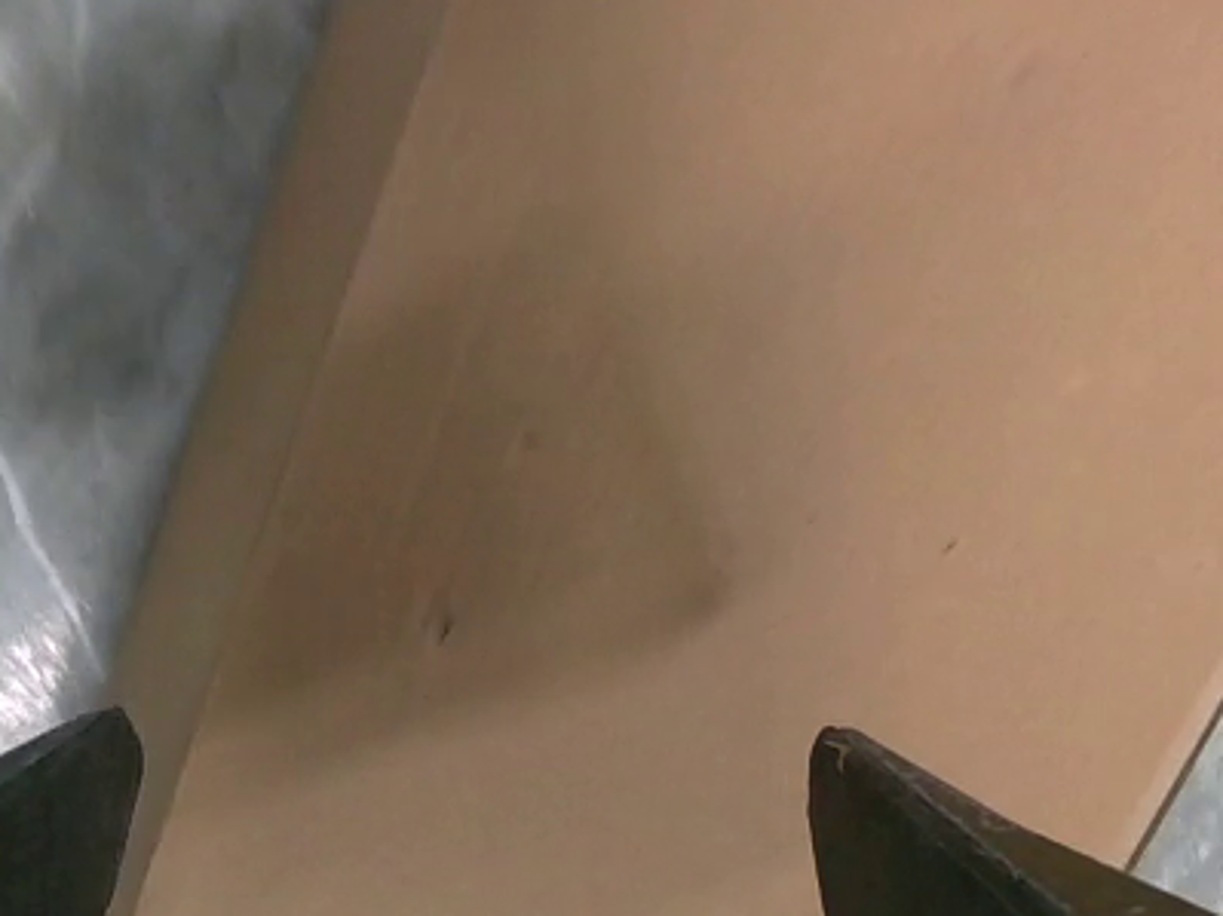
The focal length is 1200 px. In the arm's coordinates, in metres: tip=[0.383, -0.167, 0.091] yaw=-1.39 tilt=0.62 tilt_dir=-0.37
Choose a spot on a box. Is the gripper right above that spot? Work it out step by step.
Box: at (819, 292)
Going straight down, the gripper lands at: (429, 694)
Error right in the image ≈ 0.052 m
Error up in the image ≈ 0.052 m
Image right, in the arm's axes = (cos(yaw), sin(yaw)) = (cos(-1.39), sin(-1.39)) = (0.180, -0.984)
Image up, in the arm's axes = (-sin(yaw), cos(yaw)) = (0.984, 0.180)
Move = error right × image right + error up × image up = 0.052 × (0.180, -0.984) + 0.052 × (0.984, 0.180) = (0.061, -0.042) m
Target = tip + move = (0.383, -0.167) + (0.061, -0.042) = (0.444, -0.209) m
Length of the move = √(0.061² + (-0.042)²) = 0.074 m
Lined up (within 0.02 m)? 0.074 ≥ 0.02, so no
